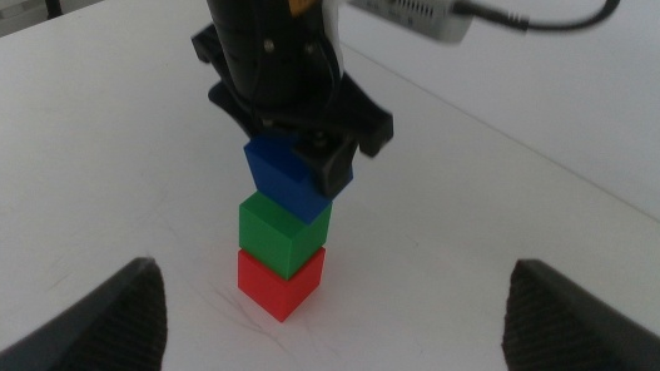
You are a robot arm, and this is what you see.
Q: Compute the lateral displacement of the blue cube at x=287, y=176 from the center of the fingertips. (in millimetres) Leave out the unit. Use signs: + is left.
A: +22
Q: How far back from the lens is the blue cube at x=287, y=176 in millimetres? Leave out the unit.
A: 354
